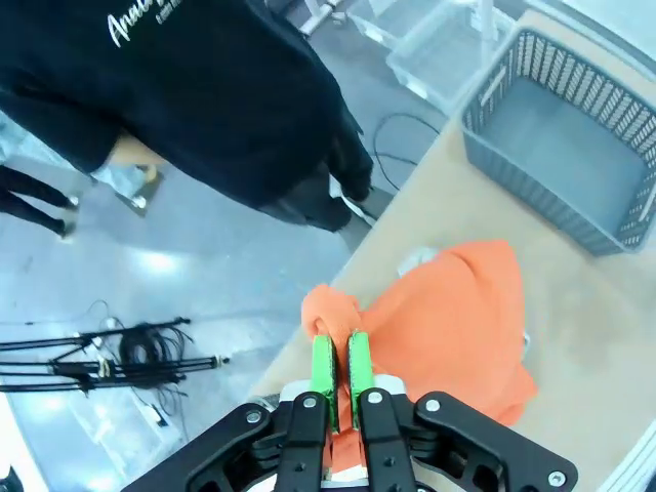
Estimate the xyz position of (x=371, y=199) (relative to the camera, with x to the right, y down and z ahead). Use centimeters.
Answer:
(18.4, -19.4, 149.3)

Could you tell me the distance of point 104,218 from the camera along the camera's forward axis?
2.128 metres

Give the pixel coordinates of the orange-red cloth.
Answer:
[451,322]

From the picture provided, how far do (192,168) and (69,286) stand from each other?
228.4cm

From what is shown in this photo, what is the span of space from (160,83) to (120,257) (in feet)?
6.280

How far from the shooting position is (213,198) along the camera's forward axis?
1.806 metres

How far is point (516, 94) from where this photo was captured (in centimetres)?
53.8

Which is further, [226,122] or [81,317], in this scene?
[81,317]

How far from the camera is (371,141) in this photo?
1.579 m

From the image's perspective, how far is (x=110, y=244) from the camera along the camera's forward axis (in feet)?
6.781

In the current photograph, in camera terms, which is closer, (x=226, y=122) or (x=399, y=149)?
(x=226, y=122)

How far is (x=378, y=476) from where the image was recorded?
0.073m

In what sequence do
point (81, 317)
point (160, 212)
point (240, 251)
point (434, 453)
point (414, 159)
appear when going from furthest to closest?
1. point (81, 317)
2. point (160, 212)
3. point (240, 251)
4. point (414, 159)
5. point (434, 453)

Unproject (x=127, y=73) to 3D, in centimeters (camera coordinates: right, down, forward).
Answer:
(-24.2, -21.2, 37.4)

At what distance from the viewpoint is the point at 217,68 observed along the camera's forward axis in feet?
1.493

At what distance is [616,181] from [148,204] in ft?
7.020

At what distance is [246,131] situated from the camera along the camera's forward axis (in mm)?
574

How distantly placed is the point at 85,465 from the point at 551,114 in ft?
10.243
